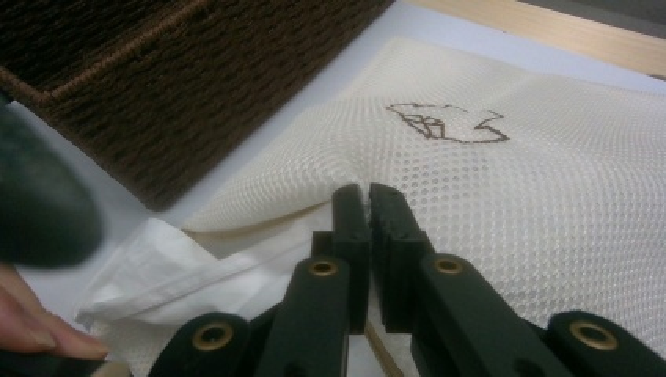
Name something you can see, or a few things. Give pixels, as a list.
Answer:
- cloth [181, 266]
- stitched drawing [445, 121]

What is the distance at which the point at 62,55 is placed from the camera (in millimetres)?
370

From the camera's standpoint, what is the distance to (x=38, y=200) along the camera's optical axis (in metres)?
0.293

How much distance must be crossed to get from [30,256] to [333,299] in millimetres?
314

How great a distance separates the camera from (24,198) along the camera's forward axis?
0.970 ft

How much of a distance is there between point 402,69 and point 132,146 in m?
0.239

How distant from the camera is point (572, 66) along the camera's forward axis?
0.306m

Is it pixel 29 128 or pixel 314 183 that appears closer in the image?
pixel 314 183

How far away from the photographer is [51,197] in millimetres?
293

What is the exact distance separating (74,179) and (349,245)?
1.056ft

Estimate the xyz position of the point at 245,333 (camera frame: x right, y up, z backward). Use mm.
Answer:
(-15, -25, -58)

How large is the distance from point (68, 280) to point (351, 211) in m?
0.265

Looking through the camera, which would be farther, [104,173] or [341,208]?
[104,173]

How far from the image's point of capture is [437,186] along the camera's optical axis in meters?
0.137

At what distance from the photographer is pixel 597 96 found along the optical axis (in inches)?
10.90

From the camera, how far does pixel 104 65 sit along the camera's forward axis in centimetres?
18.9

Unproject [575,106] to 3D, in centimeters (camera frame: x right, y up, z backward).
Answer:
(19.5, 6.6, -27.1)

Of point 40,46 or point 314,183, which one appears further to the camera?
point 40,46
